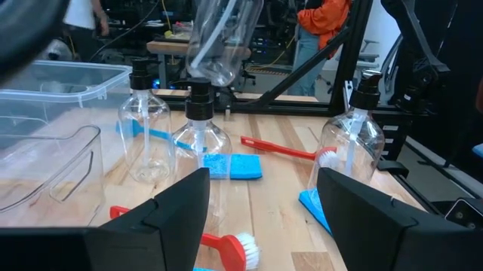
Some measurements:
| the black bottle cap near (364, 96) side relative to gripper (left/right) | right |
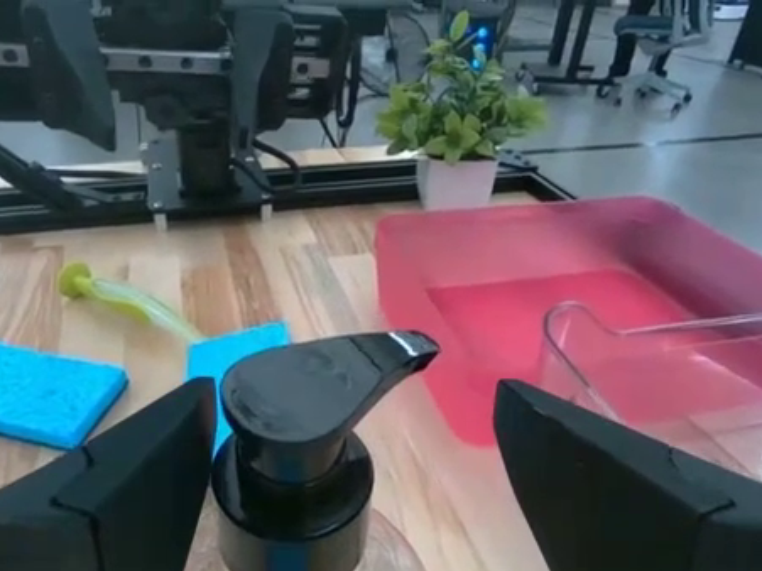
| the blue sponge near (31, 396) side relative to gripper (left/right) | left |
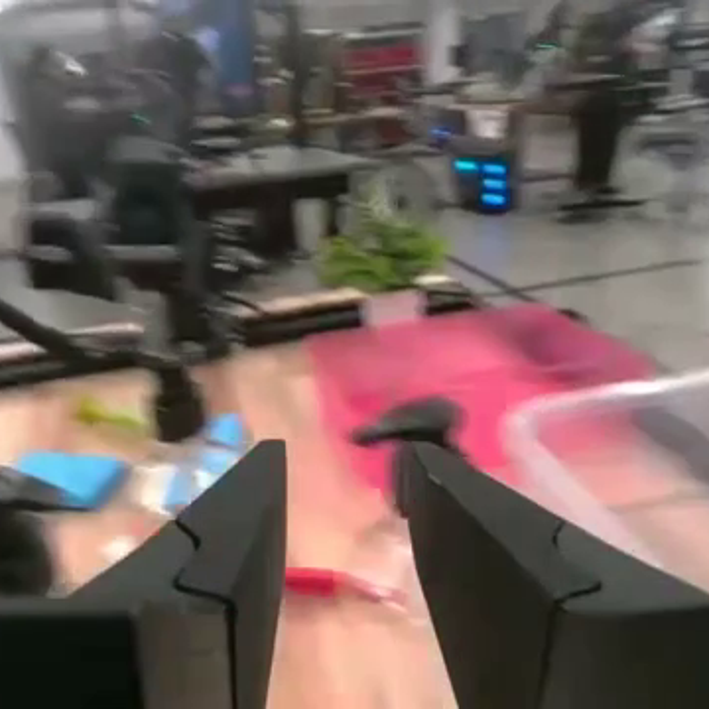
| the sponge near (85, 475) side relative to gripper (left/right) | left |
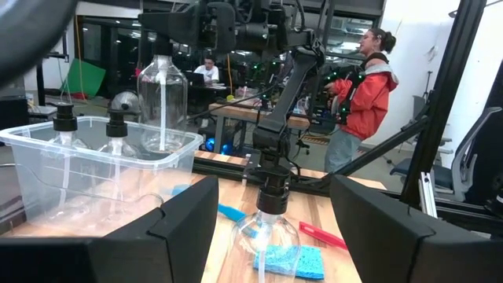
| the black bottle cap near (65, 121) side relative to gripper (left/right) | left |
